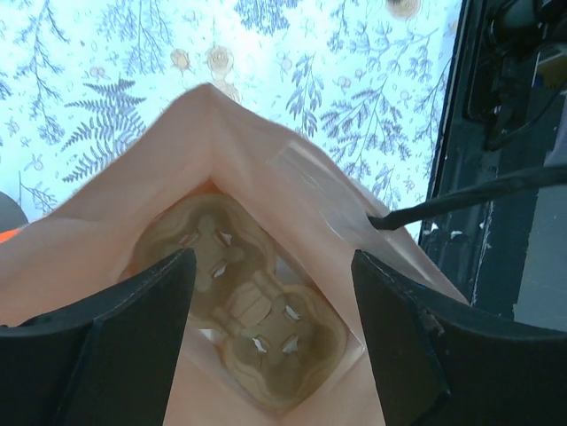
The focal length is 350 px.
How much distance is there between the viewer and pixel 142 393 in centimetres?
9.5

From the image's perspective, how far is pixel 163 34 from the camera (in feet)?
1.116

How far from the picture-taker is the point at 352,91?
36.3 cm

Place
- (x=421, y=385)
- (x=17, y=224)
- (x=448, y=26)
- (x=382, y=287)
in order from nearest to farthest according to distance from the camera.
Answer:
(x=421, y=385), (x=382, y=287), (x=17, y=224), (x=448, y=26)

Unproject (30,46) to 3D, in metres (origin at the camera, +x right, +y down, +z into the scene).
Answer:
(-0.235, -0.162, 0.328)

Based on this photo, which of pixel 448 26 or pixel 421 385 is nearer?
pixel 421 385

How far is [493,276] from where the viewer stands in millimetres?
390

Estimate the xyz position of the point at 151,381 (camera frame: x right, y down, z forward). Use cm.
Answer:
(-3.7, 4.9, 10.3)

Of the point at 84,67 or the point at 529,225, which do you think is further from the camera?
the point at 529,225

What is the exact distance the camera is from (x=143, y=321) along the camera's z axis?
0.315 ft

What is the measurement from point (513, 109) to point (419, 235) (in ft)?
0.564

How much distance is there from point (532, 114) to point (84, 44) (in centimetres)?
47.8

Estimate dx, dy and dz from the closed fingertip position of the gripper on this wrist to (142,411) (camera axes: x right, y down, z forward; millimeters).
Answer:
(-36, 36, -54)

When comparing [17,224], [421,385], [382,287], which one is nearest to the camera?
[421,385]

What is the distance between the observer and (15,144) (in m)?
0.332

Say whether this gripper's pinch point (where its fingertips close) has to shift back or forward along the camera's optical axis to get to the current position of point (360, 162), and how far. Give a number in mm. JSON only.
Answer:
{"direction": "forward", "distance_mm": 218}

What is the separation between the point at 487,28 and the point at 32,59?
46.6 cm

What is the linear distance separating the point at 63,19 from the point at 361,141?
31.7cm

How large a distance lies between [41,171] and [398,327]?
1.195 feet

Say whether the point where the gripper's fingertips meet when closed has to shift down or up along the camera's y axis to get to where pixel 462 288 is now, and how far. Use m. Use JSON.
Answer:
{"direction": "down", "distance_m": 0.064}

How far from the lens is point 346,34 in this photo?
35.9 centimetres

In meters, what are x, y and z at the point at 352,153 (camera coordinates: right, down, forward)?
(0.080, -0.066, 0.366)

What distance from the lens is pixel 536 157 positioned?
389 mm

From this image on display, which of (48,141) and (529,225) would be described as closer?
(48,141)

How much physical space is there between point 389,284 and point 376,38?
33.8 cm

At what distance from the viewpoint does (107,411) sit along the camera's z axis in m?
0.078

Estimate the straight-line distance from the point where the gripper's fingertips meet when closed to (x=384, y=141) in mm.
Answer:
267
